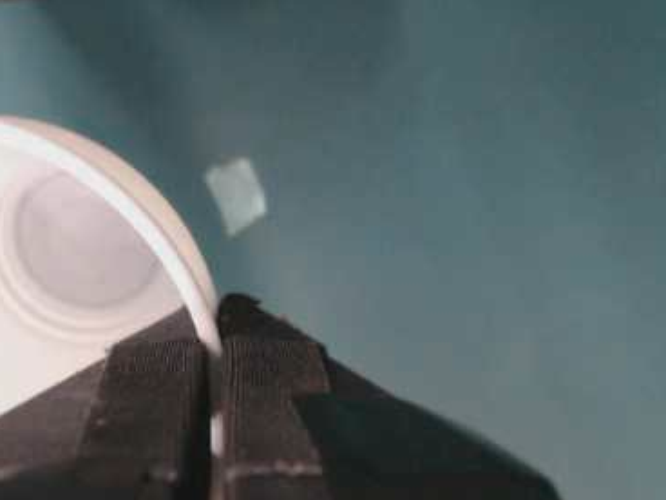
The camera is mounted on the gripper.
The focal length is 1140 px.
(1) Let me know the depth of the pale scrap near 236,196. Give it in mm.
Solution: 297 millimeters
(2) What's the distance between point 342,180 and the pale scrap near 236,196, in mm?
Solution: 28 millimeters
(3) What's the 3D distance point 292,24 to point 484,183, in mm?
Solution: 63 millimeters
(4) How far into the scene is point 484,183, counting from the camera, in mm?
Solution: 293 millimeters
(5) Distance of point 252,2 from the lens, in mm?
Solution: 283 millimeters
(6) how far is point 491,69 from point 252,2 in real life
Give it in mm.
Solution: 61 millimeters
